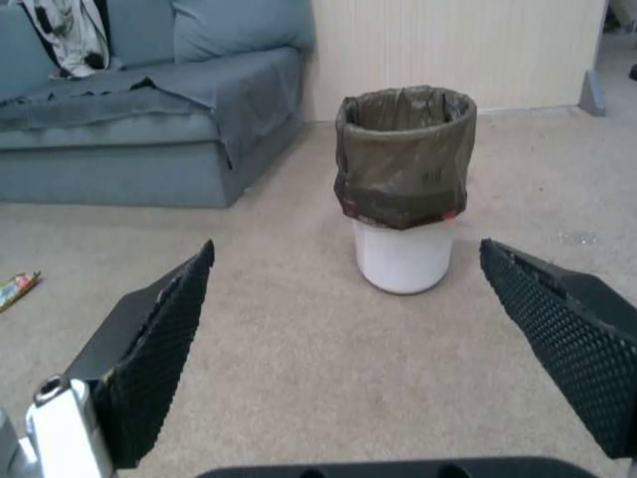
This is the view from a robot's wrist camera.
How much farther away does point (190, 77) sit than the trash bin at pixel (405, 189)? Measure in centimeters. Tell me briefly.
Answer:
Just about 47 centimeters.
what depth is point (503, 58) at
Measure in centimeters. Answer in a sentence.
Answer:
It's roughly 136 centimeters from the lens.
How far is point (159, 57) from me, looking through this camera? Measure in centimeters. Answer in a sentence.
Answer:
I'd estimate 158 centimeters.
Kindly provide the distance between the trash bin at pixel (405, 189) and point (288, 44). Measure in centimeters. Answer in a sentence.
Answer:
The distance is about 109 centimeters.
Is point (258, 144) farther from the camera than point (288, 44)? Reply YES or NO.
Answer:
NO.
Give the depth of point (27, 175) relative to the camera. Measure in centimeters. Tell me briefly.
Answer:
Estimated at 121 centimeters.
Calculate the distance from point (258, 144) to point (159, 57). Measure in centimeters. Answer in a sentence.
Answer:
I'd say 81 centimeters.
